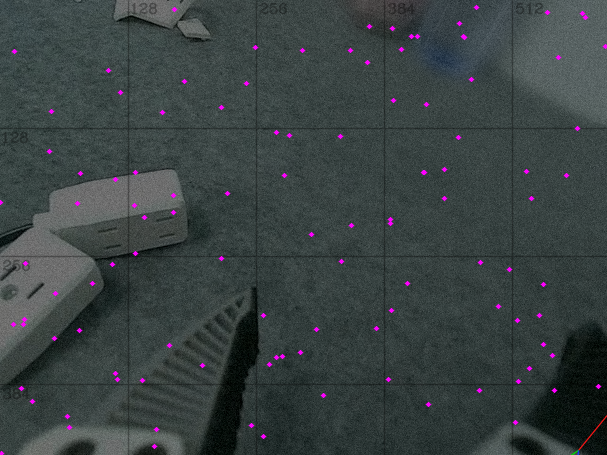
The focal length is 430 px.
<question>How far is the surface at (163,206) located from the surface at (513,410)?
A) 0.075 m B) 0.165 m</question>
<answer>B</answer>
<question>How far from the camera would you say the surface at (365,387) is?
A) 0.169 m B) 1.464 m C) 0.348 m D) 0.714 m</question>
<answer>A</answer>
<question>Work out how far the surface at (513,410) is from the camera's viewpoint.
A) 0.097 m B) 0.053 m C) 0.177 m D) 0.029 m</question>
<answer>C</answer>
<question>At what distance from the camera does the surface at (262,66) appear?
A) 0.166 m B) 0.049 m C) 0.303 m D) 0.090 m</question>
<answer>C</answer>
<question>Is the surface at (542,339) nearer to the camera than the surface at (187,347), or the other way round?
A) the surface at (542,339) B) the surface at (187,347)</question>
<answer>B</answer>
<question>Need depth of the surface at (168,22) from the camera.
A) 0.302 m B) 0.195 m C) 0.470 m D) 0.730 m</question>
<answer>A</answer>
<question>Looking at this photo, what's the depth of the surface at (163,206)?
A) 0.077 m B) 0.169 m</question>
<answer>B</answer>
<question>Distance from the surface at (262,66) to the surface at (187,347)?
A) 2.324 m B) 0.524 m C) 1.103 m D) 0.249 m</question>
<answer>D</answer>
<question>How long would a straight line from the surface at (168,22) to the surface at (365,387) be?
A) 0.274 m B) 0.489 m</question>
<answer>A</answer>
